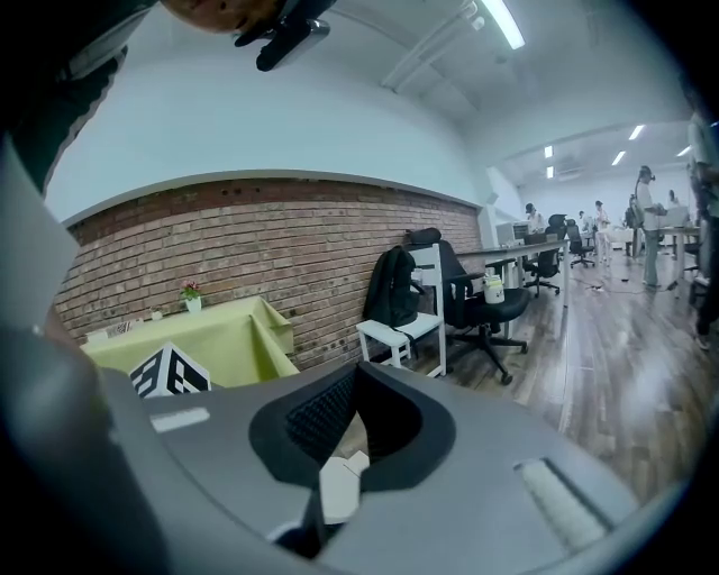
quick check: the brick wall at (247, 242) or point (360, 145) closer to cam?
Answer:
the brick wall at (247, 242)
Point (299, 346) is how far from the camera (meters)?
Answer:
0.963 m
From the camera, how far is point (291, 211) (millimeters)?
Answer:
952 mm
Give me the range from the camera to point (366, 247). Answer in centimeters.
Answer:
123.1 cm
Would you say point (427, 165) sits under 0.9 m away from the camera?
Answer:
no
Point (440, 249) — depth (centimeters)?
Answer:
132.3 cm
